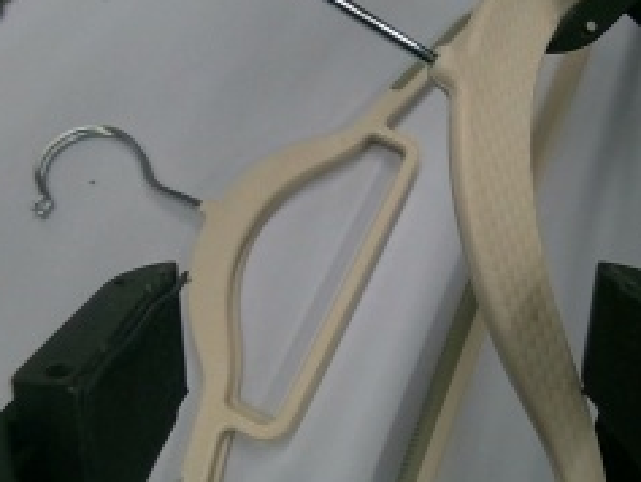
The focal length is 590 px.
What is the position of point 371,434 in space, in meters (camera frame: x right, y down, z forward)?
(0.020, 0.077, 0.230)

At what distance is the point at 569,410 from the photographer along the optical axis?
86 millimetres

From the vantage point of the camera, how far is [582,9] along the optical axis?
132 millimetres

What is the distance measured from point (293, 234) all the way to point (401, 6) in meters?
0.159

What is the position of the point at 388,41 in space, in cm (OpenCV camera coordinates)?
(3.7, -10.8, 32.3)

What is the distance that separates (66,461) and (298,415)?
16.6 centimetres

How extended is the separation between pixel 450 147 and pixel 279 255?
0.534ft

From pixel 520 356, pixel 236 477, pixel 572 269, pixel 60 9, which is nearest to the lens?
pixel 520 356

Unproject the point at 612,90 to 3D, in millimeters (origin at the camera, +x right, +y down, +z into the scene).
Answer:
(162, -83, 327)

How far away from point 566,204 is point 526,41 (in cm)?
18.9

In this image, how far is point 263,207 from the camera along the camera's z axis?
26.8cm

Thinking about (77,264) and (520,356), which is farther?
(77,264)

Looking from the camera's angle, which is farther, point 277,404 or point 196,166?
point 196,166

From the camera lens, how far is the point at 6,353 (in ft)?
0.746

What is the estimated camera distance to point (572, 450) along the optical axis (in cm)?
8.4

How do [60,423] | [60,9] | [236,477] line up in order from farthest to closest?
1. [60,9]
2. [236,477]
3. [60,423]

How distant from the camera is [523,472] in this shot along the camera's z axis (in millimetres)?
230

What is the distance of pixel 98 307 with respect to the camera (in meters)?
0.086

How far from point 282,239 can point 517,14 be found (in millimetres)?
159

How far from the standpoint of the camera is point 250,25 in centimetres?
31.7

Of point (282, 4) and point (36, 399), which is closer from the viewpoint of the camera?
point (36, 399)

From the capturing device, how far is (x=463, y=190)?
0.100 metres
